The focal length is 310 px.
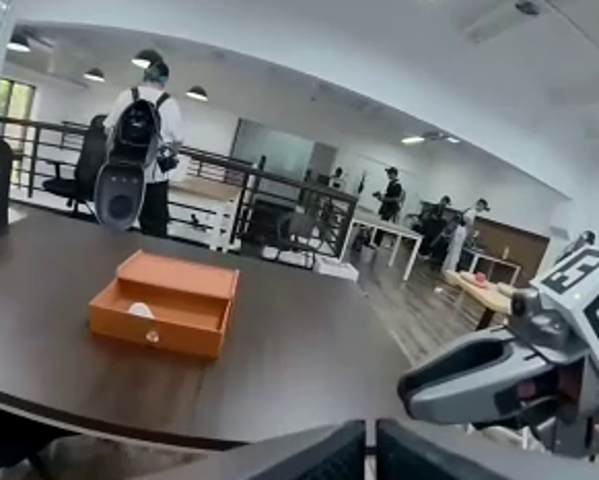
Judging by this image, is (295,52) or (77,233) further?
(295,52)

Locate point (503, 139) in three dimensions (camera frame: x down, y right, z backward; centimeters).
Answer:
(-147.6, 274.9, -365.2)

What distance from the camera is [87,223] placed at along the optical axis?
1.041 meters

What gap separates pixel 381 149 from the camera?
189.22 inches

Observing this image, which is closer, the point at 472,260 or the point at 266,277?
the point at 266,277

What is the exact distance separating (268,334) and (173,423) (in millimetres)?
313

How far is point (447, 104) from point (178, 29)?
3.245 metres

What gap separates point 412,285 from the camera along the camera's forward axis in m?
4.267

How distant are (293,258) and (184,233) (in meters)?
1.163

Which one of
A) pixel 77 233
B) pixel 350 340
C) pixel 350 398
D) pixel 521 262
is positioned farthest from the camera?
pixel 521 262

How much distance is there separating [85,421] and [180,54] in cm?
542.7

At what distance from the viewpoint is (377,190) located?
4.956m

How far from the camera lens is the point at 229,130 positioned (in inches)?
191.51

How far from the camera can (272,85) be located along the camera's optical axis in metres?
4.605

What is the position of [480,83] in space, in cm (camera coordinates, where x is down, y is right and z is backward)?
(-210.9, 225.3, -341.3)

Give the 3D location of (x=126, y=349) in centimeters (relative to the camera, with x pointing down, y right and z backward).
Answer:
(18.2, -30.7, -50.5)

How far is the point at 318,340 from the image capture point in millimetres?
700

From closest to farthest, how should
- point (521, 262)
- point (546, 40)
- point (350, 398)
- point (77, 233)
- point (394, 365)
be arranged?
point (350, 398)
point (394, 365)
point (77, 233)
point (546, 40)
point (521, 262)

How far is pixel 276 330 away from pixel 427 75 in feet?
12.540

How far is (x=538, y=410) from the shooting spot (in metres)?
0.166

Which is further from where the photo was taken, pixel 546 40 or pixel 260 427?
pixel 546 40

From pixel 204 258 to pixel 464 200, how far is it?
16.652 feet

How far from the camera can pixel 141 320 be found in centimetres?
51.9
